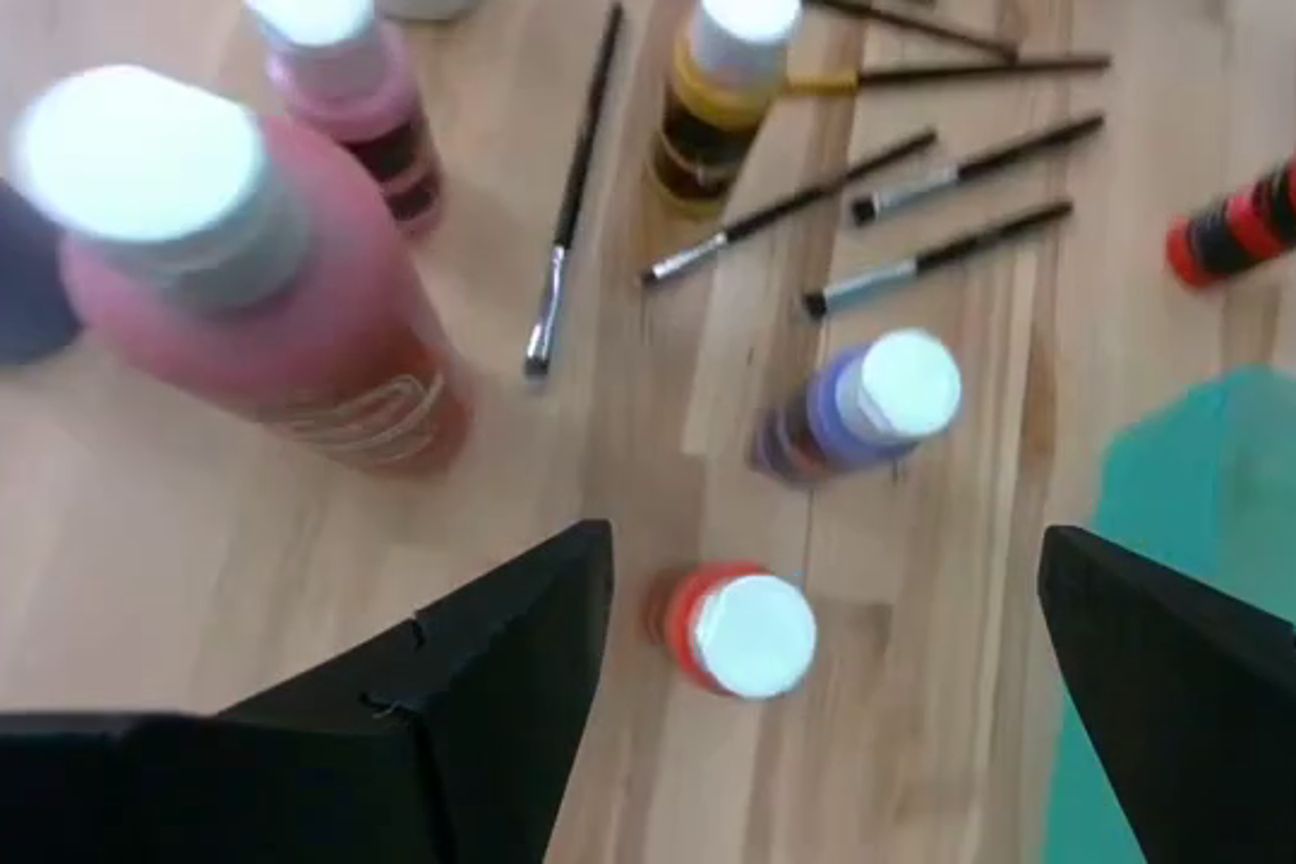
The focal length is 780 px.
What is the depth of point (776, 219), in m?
0.299
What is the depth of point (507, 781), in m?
0.074
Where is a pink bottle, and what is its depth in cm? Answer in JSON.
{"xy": [241, 277], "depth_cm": 11.3}
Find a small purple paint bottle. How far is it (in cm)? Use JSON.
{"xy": [877, 404], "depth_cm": 19.3}
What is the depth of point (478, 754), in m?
0.068
